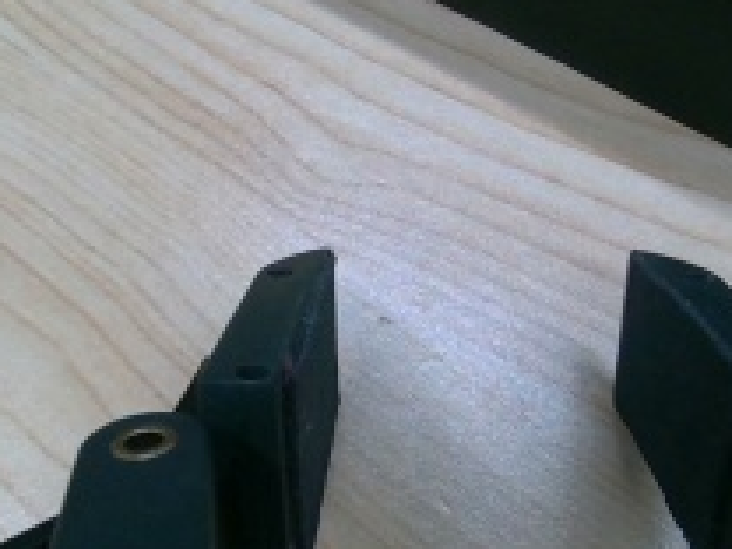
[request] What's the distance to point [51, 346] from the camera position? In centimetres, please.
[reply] 11.6 cm.
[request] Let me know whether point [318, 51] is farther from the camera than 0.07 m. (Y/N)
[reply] Y.
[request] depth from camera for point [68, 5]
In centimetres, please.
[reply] 15.6 cm.
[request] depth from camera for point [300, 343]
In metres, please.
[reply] 0.076 m.
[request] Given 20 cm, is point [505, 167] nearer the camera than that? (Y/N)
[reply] Y.
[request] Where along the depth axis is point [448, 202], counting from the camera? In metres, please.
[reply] 0.126 m.
